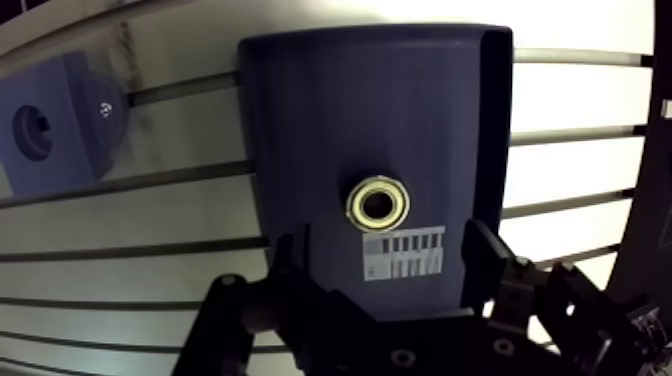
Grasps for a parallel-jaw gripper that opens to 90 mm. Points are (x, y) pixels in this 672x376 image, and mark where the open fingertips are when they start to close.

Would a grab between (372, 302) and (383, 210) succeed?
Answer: No

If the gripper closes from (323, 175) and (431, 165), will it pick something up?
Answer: No

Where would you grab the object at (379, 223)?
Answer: [[327, 213], [424, 186]]

